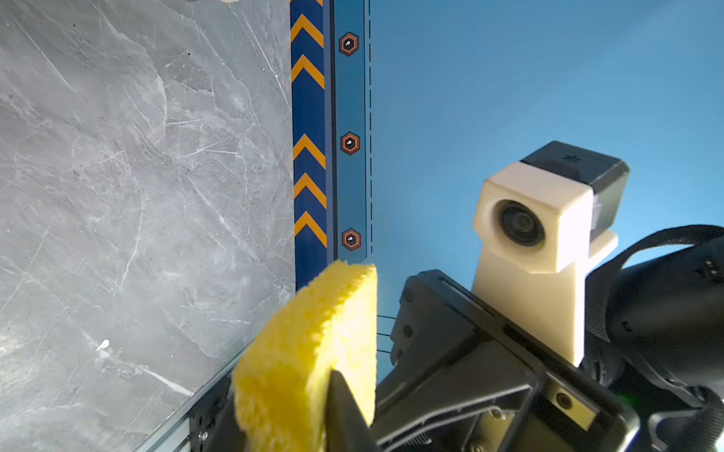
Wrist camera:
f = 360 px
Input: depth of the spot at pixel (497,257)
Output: around 0.187 metres
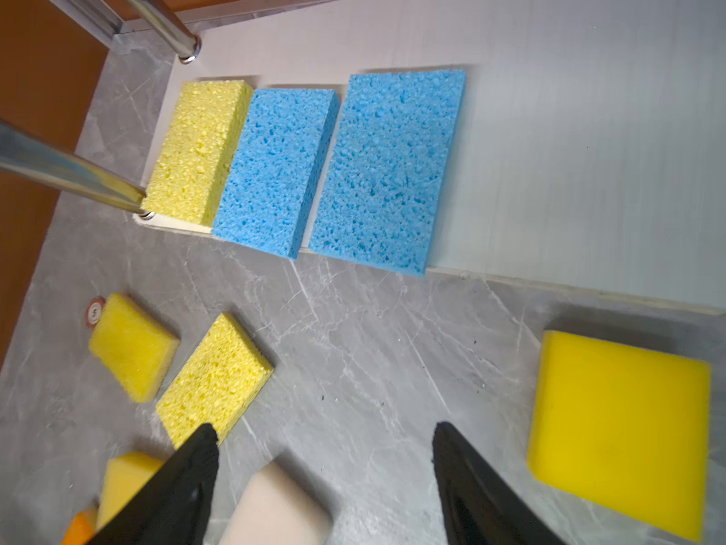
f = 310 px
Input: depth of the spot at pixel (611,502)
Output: around 0.190 metres
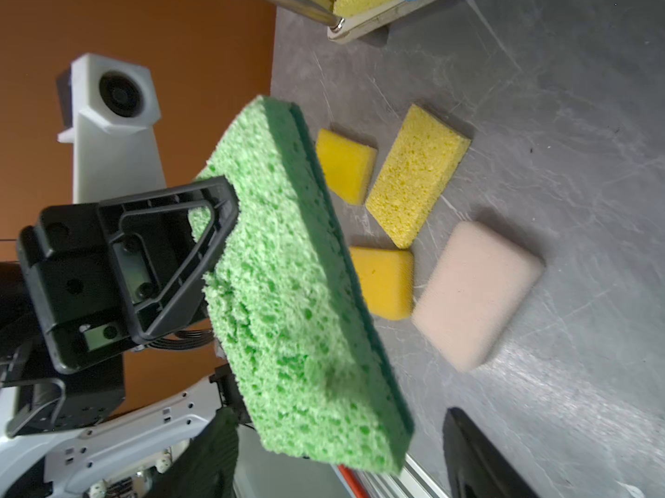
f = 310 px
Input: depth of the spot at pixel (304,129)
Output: around 0.102 metres
